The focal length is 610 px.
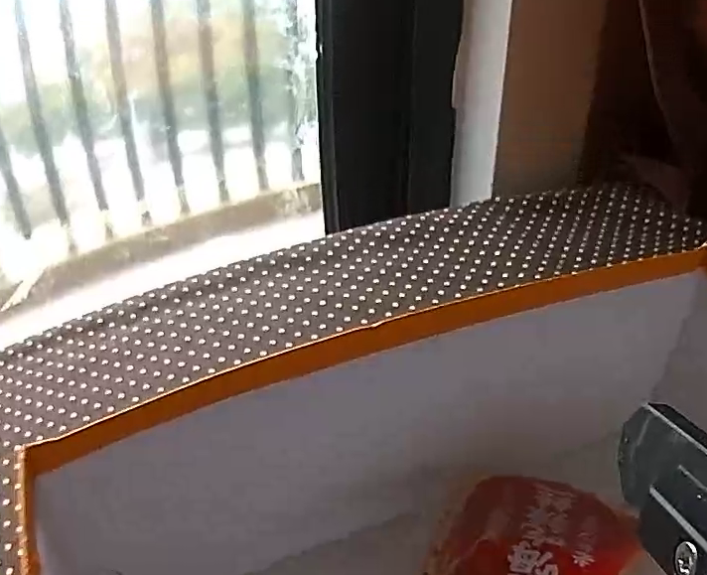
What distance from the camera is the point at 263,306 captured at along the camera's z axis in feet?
1.359

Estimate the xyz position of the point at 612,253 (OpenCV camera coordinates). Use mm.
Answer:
(204, -35, 462)

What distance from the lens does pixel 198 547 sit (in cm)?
26.2

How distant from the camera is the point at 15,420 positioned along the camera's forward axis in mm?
349

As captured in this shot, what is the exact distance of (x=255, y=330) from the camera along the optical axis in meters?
0.396

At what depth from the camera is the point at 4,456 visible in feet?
1.071

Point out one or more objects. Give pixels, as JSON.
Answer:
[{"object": "red snack packet", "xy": [535, 556]}, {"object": "balcony railing", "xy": [29, 107]}]

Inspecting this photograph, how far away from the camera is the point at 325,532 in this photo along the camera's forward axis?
0.936 feet

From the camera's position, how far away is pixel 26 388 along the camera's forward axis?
1.213 feet

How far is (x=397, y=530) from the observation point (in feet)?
0.950
